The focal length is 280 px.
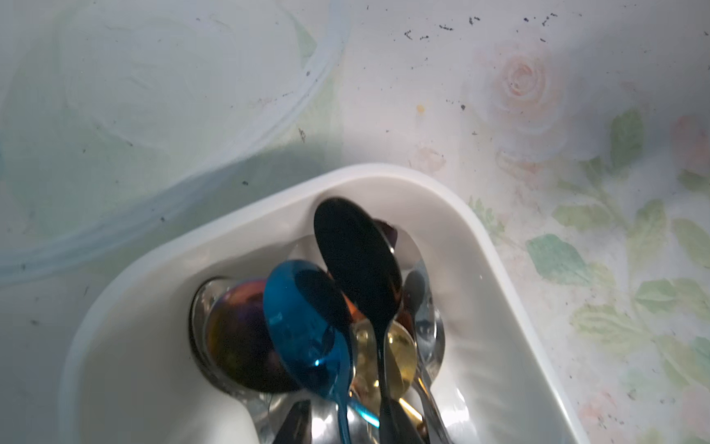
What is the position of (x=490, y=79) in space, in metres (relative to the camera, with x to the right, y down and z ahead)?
(0.098, -0.096, 0.213)

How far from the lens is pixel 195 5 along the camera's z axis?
187mm

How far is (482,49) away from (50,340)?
0.318 meters

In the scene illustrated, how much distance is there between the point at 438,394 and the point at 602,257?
14.9 centimetres

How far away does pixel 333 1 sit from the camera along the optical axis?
0.205m

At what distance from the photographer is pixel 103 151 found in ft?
0.522

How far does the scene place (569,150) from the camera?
212 mm

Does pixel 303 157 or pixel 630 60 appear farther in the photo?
pixel 630 60

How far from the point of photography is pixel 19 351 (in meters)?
0.131

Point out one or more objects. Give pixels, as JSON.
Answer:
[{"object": "black spoon", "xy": [356, 257]}]

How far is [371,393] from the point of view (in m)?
0.108

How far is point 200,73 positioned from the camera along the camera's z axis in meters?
0.178

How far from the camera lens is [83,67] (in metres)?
0.168

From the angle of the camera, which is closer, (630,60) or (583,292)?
(583,292)

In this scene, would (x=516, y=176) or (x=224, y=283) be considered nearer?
(x=224, y=283)

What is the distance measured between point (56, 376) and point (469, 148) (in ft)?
0.892

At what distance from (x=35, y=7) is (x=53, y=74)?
0.042 meters

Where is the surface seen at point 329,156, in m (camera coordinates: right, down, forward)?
(-0.017, -0.038, 0.180)
